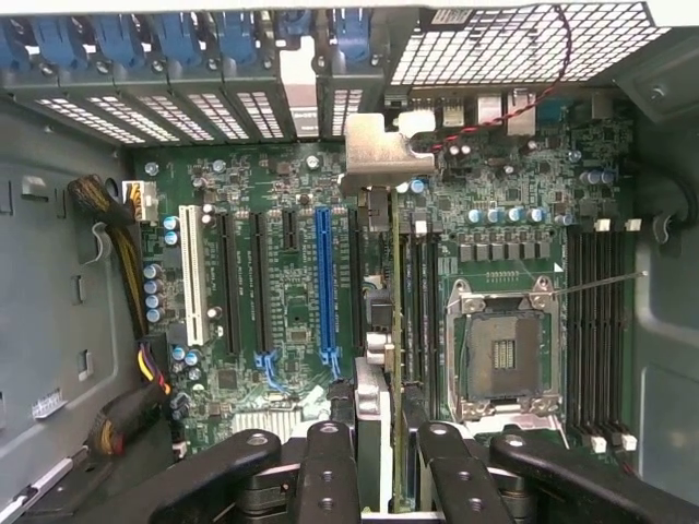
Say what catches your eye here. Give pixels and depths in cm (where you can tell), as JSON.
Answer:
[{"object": "slotted wall", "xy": [252, 109], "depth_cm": 19.9}, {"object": "CPU socket", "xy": [502, 349], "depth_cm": 28.3}, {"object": "gpu", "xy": [377, 366]}, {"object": "motherboard", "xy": [274, 176], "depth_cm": 27.0}]

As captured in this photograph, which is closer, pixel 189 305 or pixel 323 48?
pixel 323 48

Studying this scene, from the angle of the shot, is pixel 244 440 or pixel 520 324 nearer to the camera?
pixel 244 440

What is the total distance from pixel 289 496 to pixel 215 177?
215 millimetres

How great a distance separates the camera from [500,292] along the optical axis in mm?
281

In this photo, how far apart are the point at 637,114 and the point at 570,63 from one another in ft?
0.325

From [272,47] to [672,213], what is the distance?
24.9 cm

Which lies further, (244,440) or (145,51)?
(145,51)

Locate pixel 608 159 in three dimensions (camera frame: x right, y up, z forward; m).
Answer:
(0.171, 0.071, 0.280)

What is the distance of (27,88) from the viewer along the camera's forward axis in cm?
15.9

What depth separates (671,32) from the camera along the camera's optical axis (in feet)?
0.596

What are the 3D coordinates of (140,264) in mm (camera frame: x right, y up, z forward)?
(-128, 2, 264)

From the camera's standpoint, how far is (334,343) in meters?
0.274

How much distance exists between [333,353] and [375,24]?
0.182 m

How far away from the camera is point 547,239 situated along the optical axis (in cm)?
28.1

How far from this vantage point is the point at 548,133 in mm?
277

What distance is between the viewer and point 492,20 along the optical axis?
16.5cm

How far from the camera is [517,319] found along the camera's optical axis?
0.282 m
